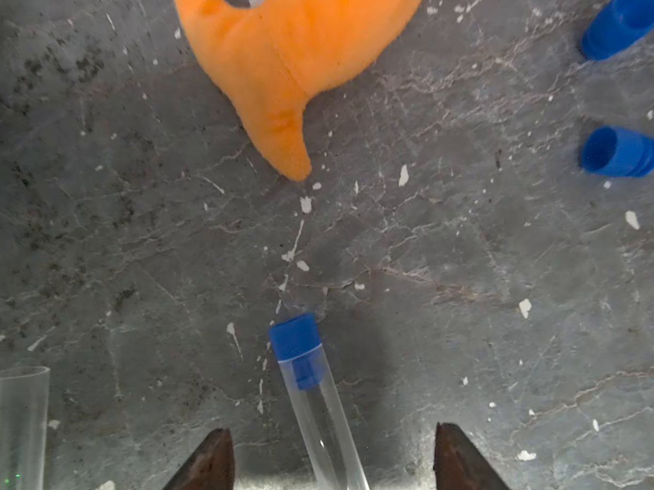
### How distant is the blue stopper at (630, 16) from the gripper fingertips? (in centimeters)
16.1 centimeters

### Does the hand's line of travel pass the test tube at (296, 334) at a distance of 3.2 centimeters or less? Reply YES or NO.
YES

### How far past the fingertips, in the pointing direction, is the test tube at (296, 334)? (in centimeters)
2.8 centimeters

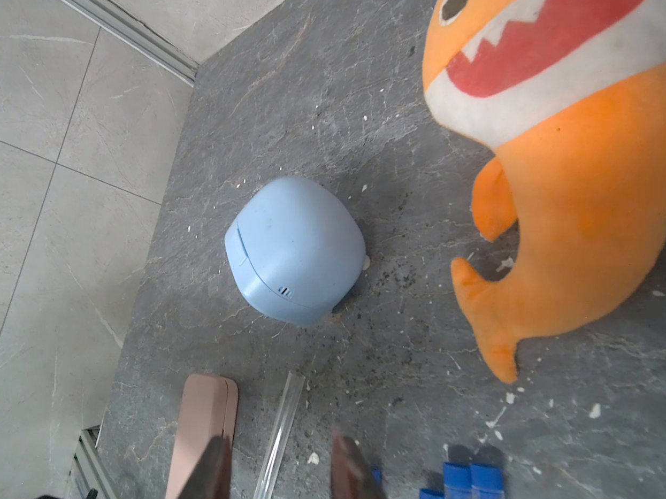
### How distant is the orange shark plush toy at (561, 75) from the gripper fingertips? (in centimeters)
17.9 centimeters

